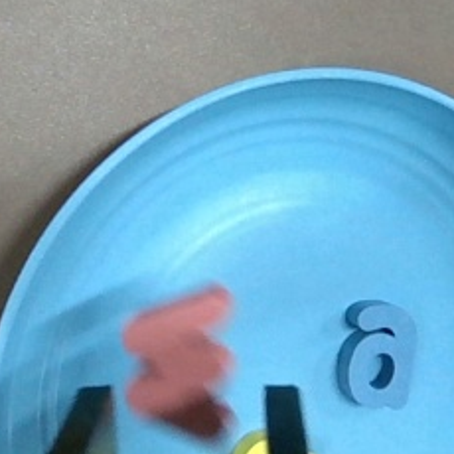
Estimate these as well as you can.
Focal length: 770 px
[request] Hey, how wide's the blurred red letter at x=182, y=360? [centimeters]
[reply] Best guess: 2.9cm.
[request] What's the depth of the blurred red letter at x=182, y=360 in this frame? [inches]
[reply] Around 8.7in.
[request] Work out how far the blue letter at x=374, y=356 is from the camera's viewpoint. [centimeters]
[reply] Depth: 24.2cm.
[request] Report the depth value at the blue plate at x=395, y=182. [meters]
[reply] The camera is 0.245m from the blue plate at x=395, y=182.
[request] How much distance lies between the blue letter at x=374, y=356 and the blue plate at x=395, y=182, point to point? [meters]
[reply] Somewhere around 0.056m.
